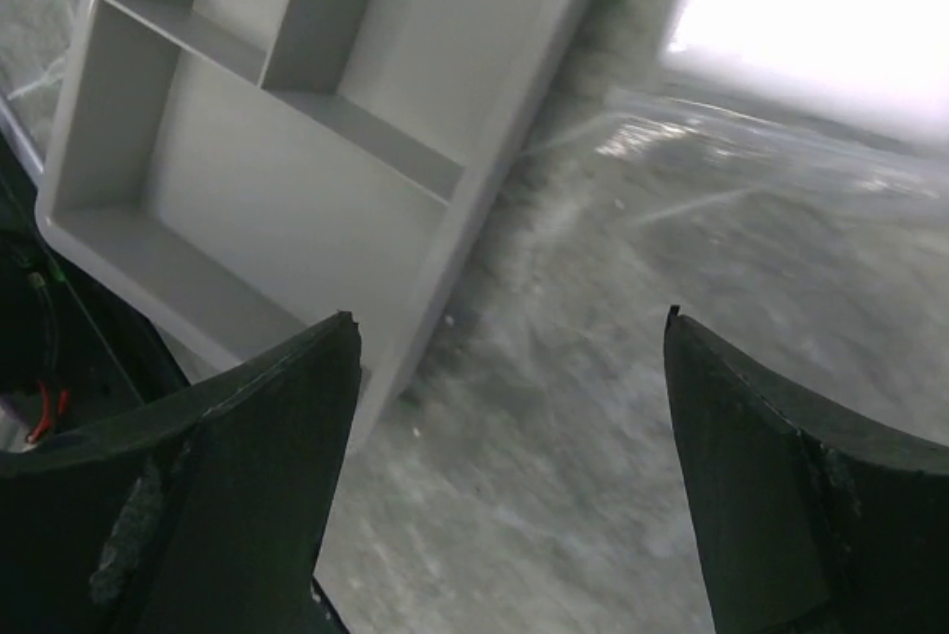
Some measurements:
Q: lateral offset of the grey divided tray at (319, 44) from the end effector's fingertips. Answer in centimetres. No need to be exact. Something like 6 cm left.
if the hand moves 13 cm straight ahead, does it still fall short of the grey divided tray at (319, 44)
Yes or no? no
